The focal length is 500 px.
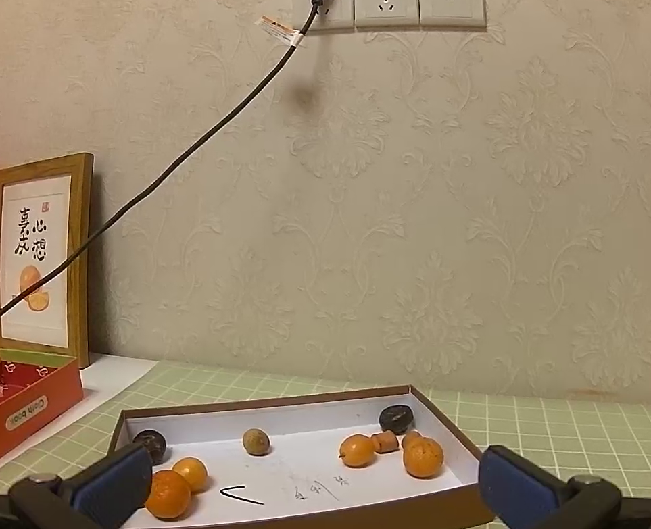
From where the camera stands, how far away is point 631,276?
0.580 metres

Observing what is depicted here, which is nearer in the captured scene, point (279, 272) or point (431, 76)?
point (431, 76)

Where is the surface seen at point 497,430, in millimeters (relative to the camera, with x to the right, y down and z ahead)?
(198, 186, 531)

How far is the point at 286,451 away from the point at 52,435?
28.2 cm

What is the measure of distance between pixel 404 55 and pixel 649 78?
1.088ft

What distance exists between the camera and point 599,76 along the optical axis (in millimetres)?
556

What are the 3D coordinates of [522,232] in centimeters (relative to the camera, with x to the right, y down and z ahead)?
(25.1, -4.6, 61.4)

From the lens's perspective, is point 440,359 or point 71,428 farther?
point 440,359

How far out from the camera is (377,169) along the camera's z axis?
0.654 metres

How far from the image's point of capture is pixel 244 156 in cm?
70.0

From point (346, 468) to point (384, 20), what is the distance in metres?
0.548

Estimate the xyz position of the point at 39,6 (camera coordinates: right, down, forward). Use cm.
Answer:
(-54.0, -51.8, 76.7)

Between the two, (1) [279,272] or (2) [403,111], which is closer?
(2) [403,111]

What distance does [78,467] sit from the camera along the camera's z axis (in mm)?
440

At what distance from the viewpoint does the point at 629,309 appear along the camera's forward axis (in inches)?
23.04

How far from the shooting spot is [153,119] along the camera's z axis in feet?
2.397

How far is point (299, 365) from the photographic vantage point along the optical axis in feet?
2.361

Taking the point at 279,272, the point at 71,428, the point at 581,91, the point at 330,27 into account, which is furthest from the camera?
the point at 279,272

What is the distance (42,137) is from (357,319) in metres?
0.646

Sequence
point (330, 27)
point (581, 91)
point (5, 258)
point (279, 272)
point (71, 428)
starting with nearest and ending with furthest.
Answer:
point (71, 428) → point (581, 91) → point (330, 27) → point (279, 272) → point (5, 258)

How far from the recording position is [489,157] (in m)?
0.613

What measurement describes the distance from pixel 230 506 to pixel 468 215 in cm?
44.8

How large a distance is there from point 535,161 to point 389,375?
35.1cm
